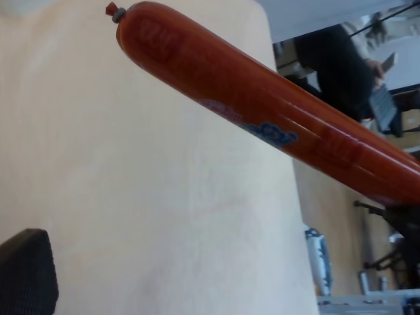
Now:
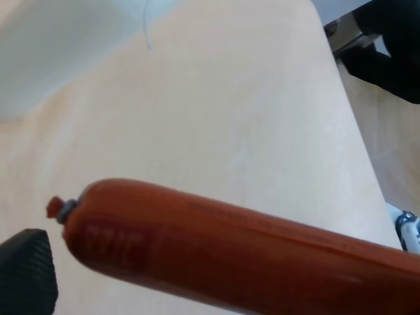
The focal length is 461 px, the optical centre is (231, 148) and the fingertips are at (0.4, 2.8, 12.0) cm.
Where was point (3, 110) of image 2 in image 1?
[8, 4]
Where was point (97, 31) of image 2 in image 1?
out of view
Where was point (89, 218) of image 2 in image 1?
[145, 14]
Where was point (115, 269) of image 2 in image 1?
[150, 59]
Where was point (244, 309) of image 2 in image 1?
[225, 106]
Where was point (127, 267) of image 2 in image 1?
[162, 56]
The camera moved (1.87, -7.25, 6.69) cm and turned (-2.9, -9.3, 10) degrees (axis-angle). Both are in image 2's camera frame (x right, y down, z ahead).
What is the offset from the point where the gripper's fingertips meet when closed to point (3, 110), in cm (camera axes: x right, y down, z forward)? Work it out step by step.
In image 1: (8, 4)
Lens distortion: small
With the camera's turn undone = (8, 4) rotated by (2.9, 9.3, -10) degrees = (70, 21)
Shift in y = 21 - 110 = -89 px
Pixels from centre = 21 - 148 = -127 px
Depth = (focal length × move down - pixels from centre × move ahead) / shift = (461 × (-7.25) - (-127) × 6.69) / (-89) = (-3342.25 - (-849.63)) / (-89) = -2492.62 / (-89) = 28.0 cm
Right of the camera = (x - centre x) × depth / focal length = (3 - 231) × 28.0 / 461 = -13.8 cm
Down from the camera = (y - centre y) × depth / focal length = (110 - 148) × 28.0 / 461 = -2.3 cm
From the fingertips = (right, down, depth) - fingertips = (-13.8, -2.3, 28.0) - (0.4, 2.8, 12.0) = (-14.2, -5.1, 16.0) cm
Would the fingertips close on that exact spot? no
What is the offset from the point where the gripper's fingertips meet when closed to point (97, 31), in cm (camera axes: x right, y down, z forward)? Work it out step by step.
In image 1: out of view, so can't triangulate
Depth ≈ 21.6 cm
Right of the camera = (x - centre x) × depth / focal length = (97 - 231) × 21.6 / 461 = -6.3 cm
Down from the camera = (y - centre y) × depth / focal length = (31 - 148) × 21.6 / 461 = -5.5 cm
From the fingertips = (right, down, depth) - fingertips = (-6.3, -5.5, 21.6) - (0.4, 2.8, 12.0) = (-6.7, -8.3, 9.6) cm
Would the fingertips close on that exact spot? no
